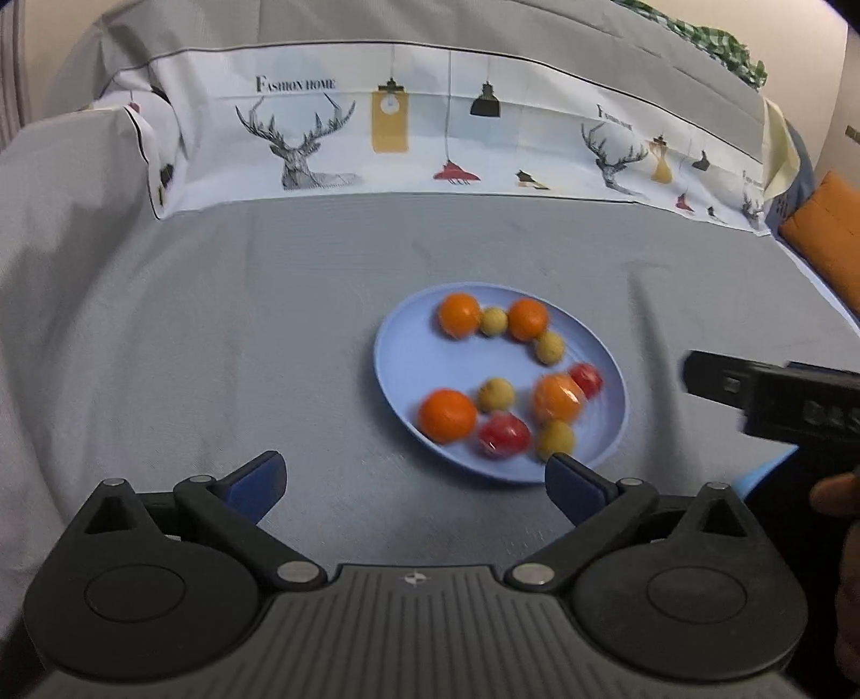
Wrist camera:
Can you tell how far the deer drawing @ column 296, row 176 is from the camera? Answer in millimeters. Roughly 548 mm.
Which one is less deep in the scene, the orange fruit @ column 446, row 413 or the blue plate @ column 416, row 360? The nearer one is the orange fruit.
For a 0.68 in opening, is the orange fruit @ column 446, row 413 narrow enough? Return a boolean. False
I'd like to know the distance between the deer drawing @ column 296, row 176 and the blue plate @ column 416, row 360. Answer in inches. Roughly 16.1 in in a straight line.
